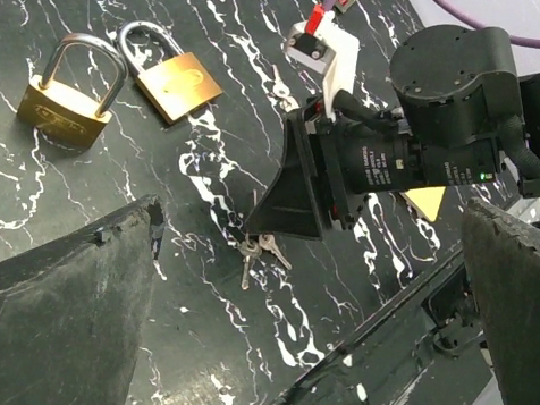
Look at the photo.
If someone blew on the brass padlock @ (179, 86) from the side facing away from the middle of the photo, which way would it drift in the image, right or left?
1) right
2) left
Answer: 1)
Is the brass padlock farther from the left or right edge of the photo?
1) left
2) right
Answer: 2)
